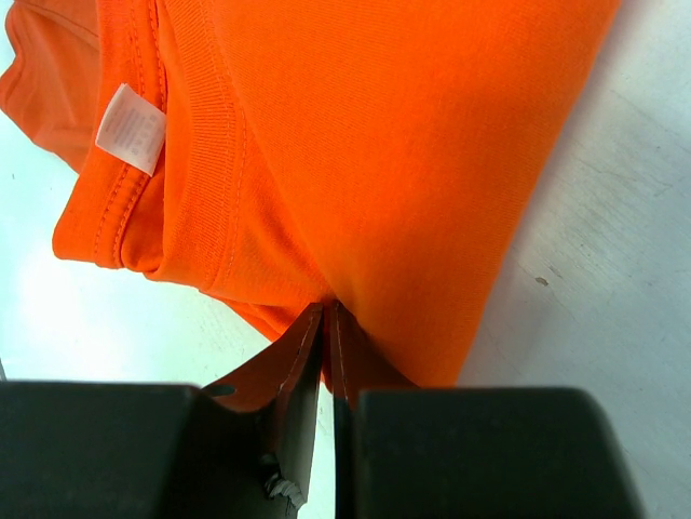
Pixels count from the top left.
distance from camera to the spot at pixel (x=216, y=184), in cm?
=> 14.2 cm or so.
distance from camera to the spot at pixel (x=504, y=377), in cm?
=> 11.9 cm or so.
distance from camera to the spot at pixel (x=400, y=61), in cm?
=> 10.7 cm or so.
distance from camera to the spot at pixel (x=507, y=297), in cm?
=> 11.7 cm or so.
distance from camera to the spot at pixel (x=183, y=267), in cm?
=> 15.6 cm or so.
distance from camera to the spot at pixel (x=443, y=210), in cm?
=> 11.1 cm or so.
